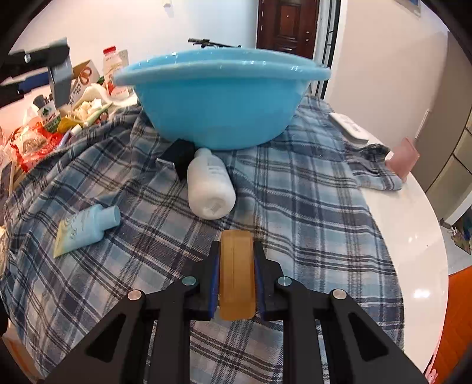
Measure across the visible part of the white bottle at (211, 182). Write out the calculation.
Real span ≈ 3.7 cm
Opposite edges: (187, 184), (231, 182)
Span in the image = sqrt((231 - 187)^2 + (184 - 182)^2) = 44 px
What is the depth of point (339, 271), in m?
0.134
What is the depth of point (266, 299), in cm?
6.8
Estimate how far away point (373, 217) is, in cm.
16.8
